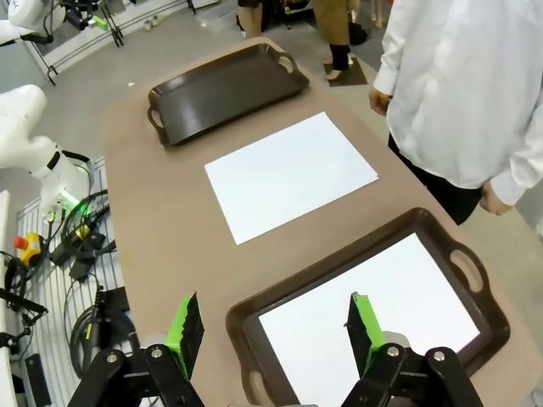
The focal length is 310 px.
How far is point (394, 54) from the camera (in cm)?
66.3
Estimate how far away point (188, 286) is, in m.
0.515
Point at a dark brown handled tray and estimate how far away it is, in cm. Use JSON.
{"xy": [253, 348], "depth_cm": 44.0}
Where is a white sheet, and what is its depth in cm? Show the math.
Location: (300, 169)
Edges: (219, 205), (350, 145)
Size in the image = √((350 - 219)² + (205 - 145)²) = 144 px
Actual size ≈ 29.5 cm
Depth = focal length · actual size / size in the image = 310 · 29.5 / 144 = 63.5 cm
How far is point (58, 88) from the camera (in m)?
3.056
